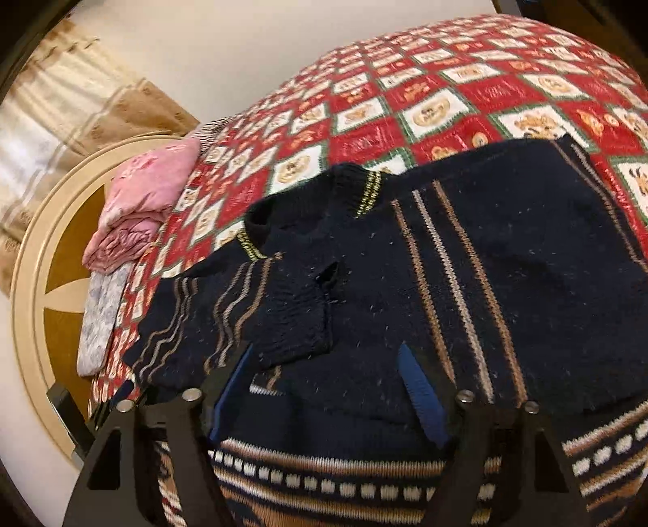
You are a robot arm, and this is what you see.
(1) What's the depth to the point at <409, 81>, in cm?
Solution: 28.7 cm
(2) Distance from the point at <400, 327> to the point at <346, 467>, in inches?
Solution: 3.6 in
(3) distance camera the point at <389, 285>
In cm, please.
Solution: 15.4 cm
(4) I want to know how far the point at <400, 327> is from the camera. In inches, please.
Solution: 5.4 in
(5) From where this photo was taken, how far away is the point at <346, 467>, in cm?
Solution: 11.4 cm
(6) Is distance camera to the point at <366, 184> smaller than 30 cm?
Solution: Yes
